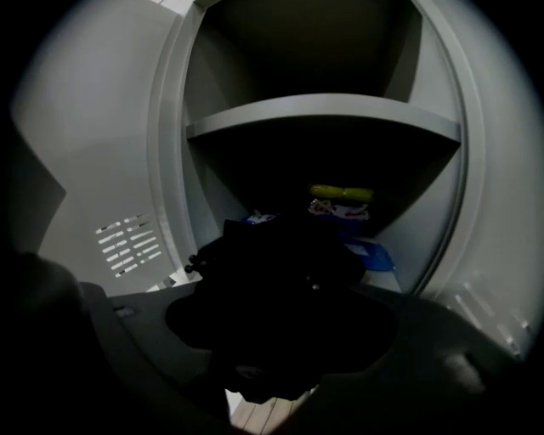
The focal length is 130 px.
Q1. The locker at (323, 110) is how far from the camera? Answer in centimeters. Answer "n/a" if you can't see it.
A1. 8.6 cm.

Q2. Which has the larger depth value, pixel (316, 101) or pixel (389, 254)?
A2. That would be pixel (389, 254).

